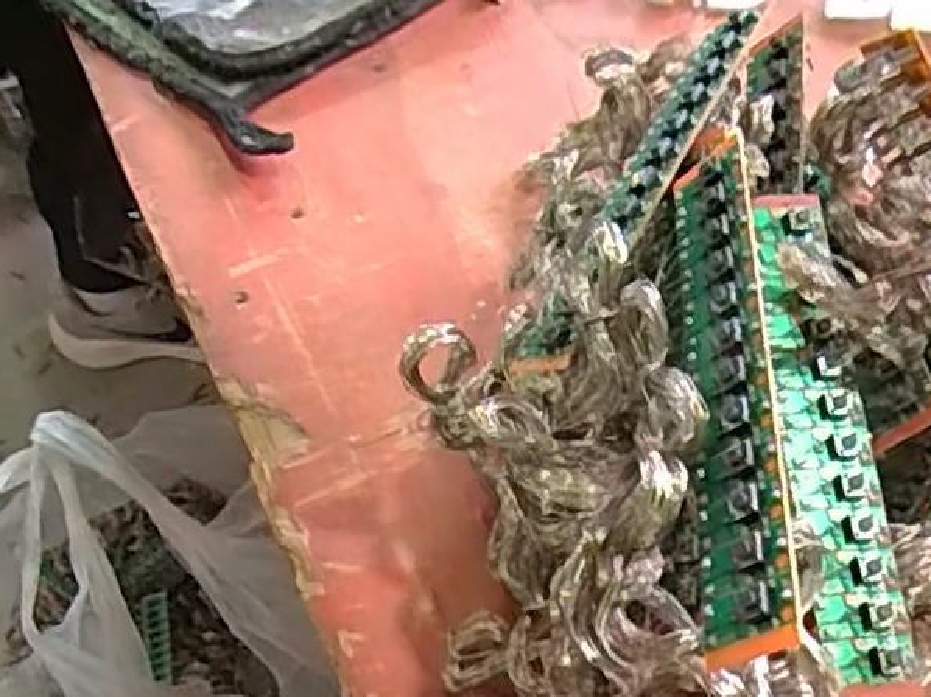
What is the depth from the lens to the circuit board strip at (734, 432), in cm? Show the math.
Opposite edges: (700, 152), (755, 661)
Real size across the view: about 10.9 cm
Size in the image = sqrt((755 - 700)^2 + (661 - 152)^2) = 512 px
Focal length: about 970 px
Distance = focal length * real size / size in the image = 970 * 10.9 / 512 = 20.7 cm
